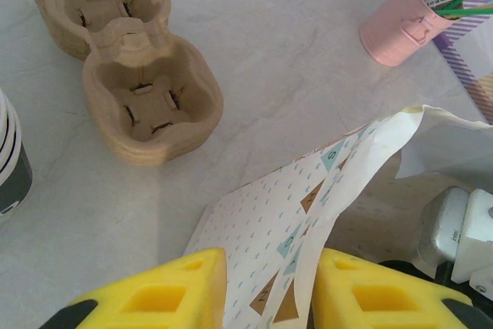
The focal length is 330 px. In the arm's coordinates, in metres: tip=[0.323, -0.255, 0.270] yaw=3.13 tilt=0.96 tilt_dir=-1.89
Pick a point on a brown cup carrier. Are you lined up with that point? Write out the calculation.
Brown cup carrier: pixel (153, 92)
Going straight down, the gripper lands at: (269, 266)
Gap right in the picture ≈ -0.031 m
Gap up in the picture ≈ 0.173 m
Picture right, in the arm's axes = (cos(yaw), sin(yaw)) = (cos(3.13), sin(3.13)) = (-1.000, 0.012)
Picture up, in the arm's axes = (-sin(yaw), cos(yaw)) = (-0.012, -1.000)
Move = gap right × picture right + gap up × picture up = -0.031 × (-1.000, 0.012) + 0.173 × (-0.012, -1.000) = (0.029, -0.173) m
Goal = tip + move = (0.323, -0.255) + (0.029, -0.173) = (0.352, -0.428) m
Distance to move = √(0.029² + (-0.173)²) = 0.175 m
Lined up (within 0.02 m)? 0.175 ≥ 0.02, so no
